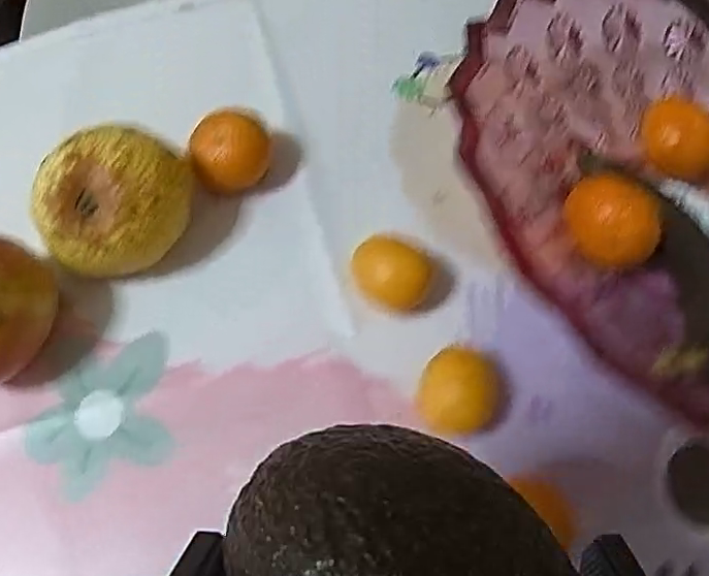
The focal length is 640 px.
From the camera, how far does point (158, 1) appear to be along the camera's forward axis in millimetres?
369

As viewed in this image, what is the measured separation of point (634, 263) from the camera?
25.5 centimetres

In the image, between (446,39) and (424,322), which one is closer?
(424,322)

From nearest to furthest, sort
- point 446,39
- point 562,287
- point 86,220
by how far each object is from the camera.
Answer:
point 562,287, point 86,220, point 446,39

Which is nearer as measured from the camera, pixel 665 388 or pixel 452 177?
pixel 665 388

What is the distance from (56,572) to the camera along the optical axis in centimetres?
22.2

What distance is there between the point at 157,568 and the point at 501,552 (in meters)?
0.188

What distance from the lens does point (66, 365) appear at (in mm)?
262

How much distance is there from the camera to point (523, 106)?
28.6 cm

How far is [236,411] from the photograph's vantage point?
0.839 feet

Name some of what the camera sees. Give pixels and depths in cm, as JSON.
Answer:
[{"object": "yellow apple", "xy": [113, 198], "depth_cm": 24.4}]

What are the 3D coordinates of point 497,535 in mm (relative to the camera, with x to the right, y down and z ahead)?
(21, 36, 87)

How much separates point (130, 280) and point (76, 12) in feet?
1.795

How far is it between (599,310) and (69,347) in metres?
0.229

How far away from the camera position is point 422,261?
10.23 inches

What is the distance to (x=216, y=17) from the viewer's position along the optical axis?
36.1 centimetres

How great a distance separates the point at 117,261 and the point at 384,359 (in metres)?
0.121

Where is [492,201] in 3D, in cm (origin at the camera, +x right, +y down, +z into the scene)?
(5.0, -3.2, 22.6)
